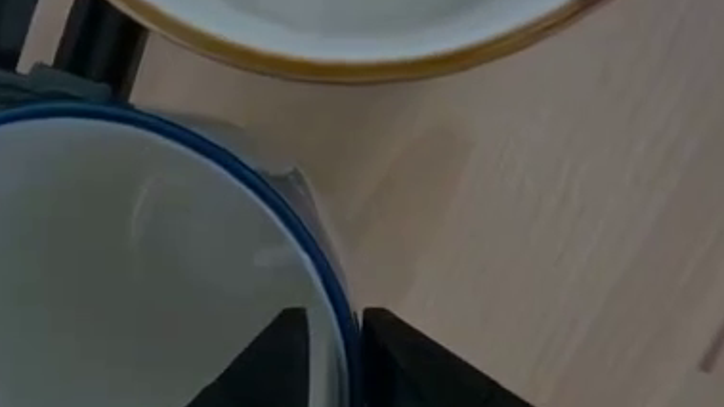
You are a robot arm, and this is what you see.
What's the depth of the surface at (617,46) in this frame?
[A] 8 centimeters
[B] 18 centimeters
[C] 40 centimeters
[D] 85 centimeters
B
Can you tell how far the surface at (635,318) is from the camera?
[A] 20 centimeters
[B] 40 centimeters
A
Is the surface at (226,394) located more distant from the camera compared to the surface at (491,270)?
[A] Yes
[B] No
B
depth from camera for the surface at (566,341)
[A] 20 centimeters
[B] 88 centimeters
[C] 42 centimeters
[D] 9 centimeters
A
